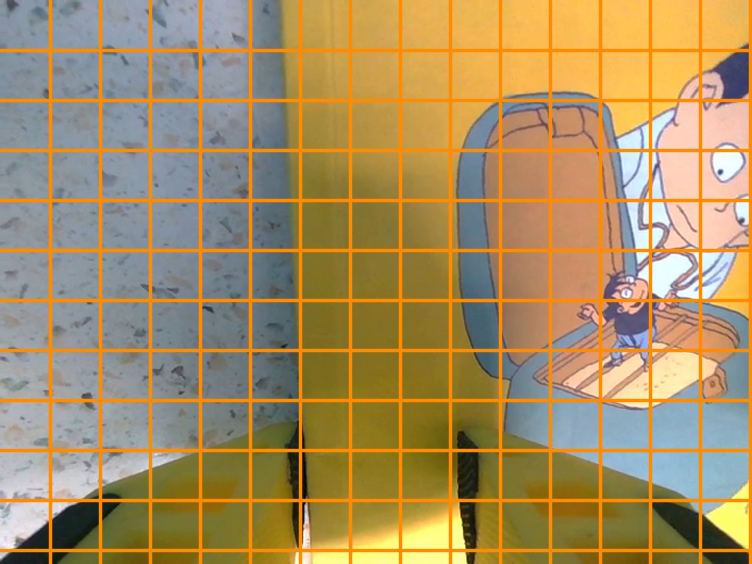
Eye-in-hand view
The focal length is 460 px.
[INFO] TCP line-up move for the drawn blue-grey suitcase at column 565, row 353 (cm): 3.7 right, 1.8 up
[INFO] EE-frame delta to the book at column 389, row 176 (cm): 0.1 right, 5.2 up, 1.5 forward
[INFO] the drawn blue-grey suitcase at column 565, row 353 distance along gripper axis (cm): 1.0
